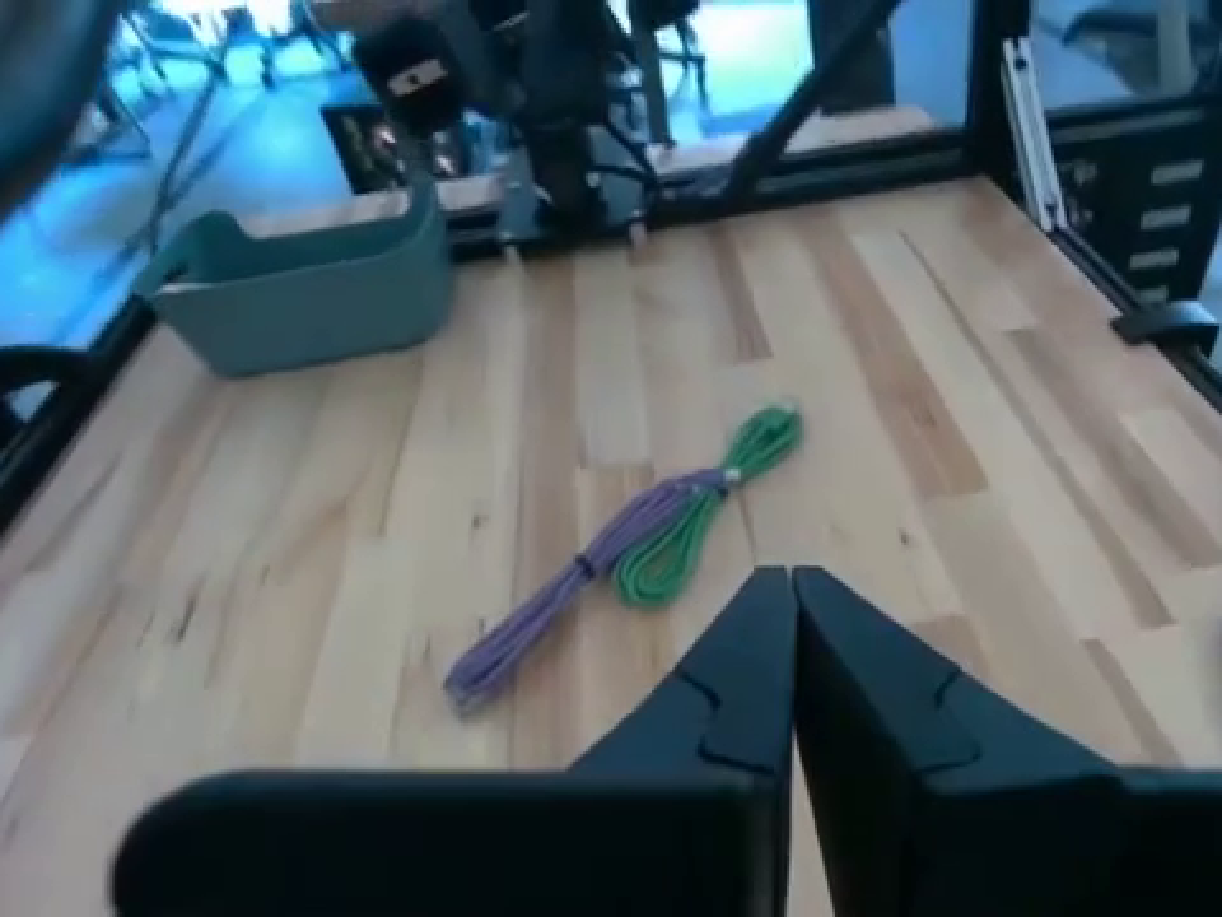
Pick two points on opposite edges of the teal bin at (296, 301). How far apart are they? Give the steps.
True size ≈ 20.4 cm
Edges: (160, 313), (445, 248)
Apparent size = √((445 - 160)² + (313 - 248)²) = 292 px
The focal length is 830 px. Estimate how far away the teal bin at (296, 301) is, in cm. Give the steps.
Depth = focal length × true size / apparent size = 830 × 20.4 / 292 = 58.0 cm
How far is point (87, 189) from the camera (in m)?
3.69
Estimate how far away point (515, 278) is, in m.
0.69
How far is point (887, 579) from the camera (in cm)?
40.9
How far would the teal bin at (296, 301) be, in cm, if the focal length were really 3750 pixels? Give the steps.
Depth = focal length × true size / apparent size = 3750 × 20.4 / 292 = 262.0 cm
